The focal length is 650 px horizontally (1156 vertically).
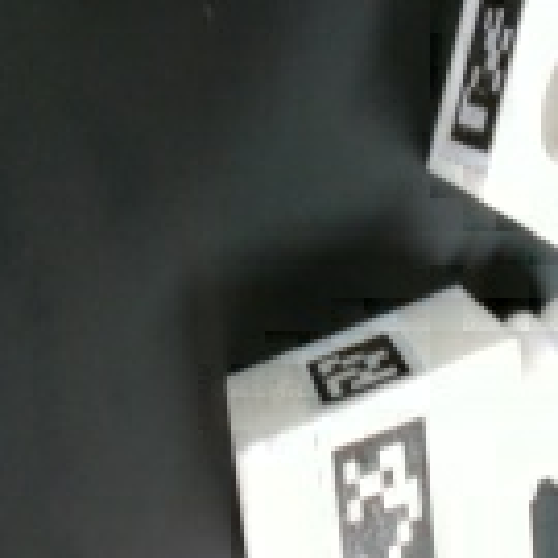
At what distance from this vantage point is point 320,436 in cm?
13.6

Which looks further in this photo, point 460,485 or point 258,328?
point 258,328

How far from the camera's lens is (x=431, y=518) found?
0.141 m

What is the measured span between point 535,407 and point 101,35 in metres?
0.108

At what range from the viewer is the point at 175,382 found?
0.159 meters

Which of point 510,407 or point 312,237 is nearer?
point 510,407

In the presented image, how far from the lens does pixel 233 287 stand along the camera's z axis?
0.159m

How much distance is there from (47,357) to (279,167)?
6.1 centimetres

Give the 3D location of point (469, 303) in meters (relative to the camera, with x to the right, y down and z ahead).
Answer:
(0.045, 0.003, 0.159)

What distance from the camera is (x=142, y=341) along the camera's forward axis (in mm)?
157

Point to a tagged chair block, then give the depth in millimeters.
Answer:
(398, 477), 139 millimeters

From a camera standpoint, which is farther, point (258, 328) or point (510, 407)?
point (258, 328)

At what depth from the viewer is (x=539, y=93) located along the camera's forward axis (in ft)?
0.450

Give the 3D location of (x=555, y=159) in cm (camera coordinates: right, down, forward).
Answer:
(5.8, -1.4, 14.1)

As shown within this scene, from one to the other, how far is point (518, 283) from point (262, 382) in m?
0.068

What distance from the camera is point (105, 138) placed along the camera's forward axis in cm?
15.0

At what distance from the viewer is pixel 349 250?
6.41 inches
